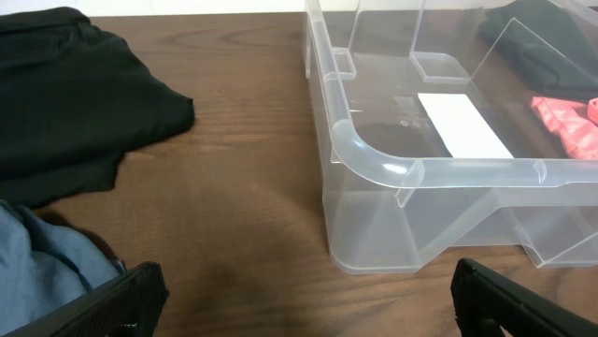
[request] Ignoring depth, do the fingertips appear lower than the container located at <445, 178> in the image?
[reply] yes
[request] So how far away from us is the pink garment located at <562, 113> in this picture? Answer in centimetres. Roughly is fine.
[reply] 34 centimetres
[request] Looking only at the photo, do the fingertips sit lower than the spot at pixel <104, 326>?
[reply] no
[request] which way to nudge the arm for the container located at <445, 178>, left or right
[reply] right
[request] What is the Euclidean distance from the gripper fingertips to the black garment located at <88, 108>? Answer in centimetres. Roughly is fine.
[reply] 27 centimetres
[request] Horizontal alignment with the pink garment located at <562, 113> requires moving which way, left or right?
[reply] right
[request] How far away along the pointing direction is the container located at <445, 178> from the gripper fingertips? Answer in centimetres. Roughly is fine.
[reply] 4 centimetres
